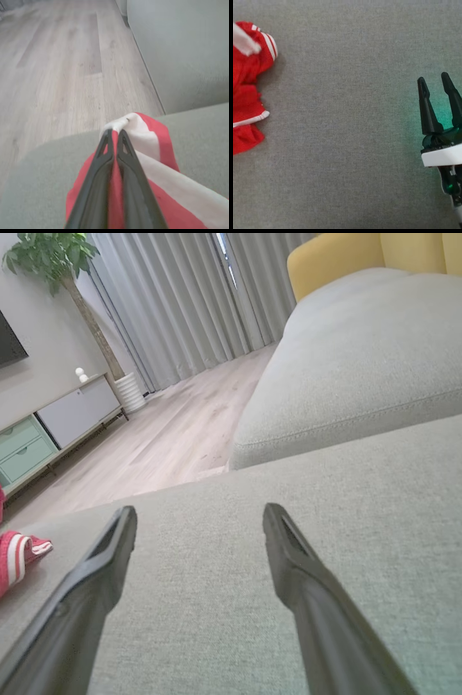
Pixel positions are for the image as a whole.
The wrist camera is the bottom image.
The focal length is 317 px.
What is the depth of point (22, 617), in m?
0.28
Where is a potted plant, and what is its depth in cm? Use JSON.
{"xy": [54, 252], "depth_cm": 267.1}
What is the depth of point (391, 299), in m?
0.79
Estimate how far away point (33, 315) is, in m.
2.77
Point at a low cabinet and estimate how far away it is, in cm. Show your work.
Location: (60, 425)
Edges: (37, 410), (64, 452)
Size in the image = √((64 − 37)² + (452 − 410)²) = 50 px
Real size ≈ 34.1 cm
Depth = focal length × real size / size in the image = 317 × 34.1 / 50 = 216.2 cm
